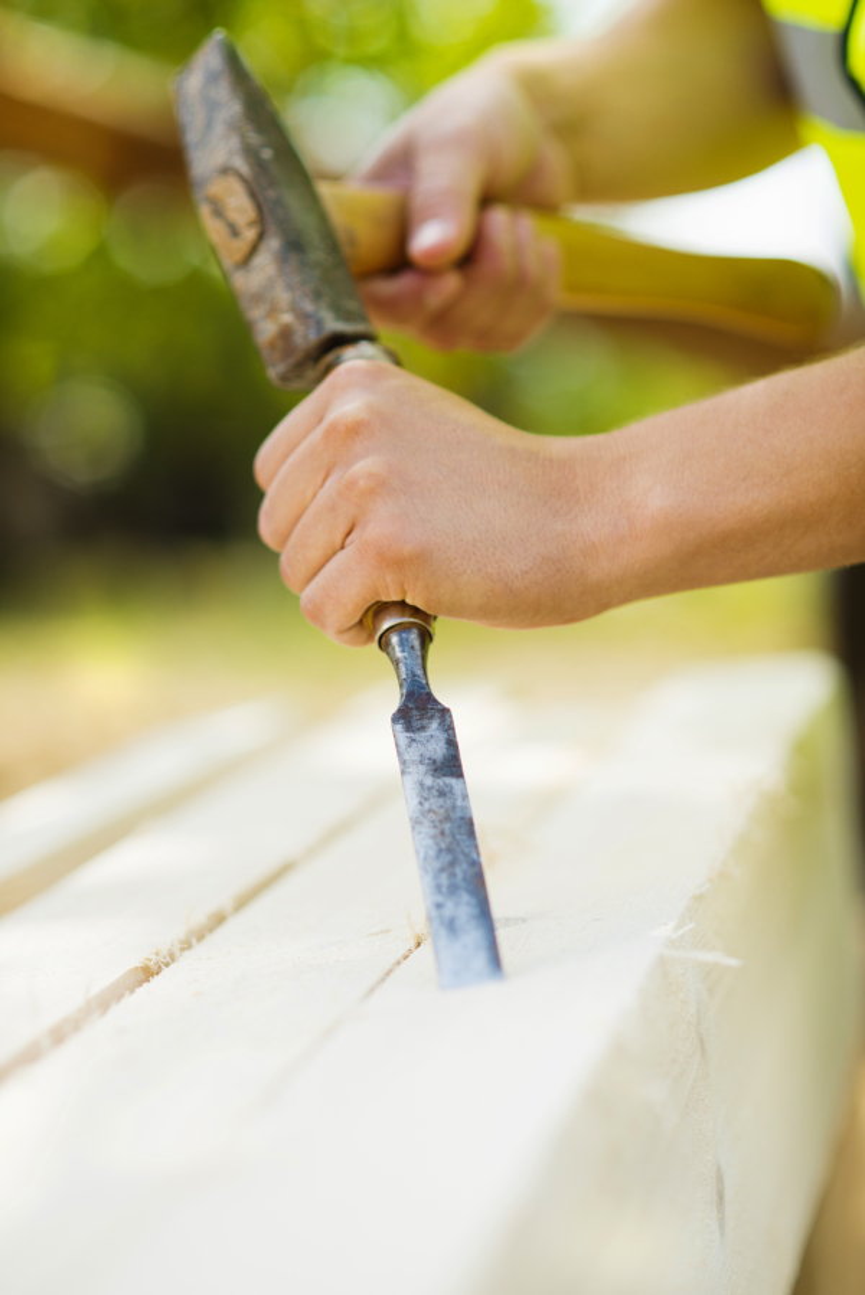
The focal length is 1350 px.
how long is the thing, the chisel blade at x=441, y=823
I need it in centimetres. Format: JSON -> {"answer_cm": 10.7}
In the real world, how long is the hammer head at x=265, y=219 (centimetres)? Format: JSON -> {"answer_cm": 13.8}
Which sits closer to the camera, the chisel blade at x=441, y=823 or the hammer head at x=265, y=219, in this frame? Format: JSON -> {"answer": "chisel blade"}
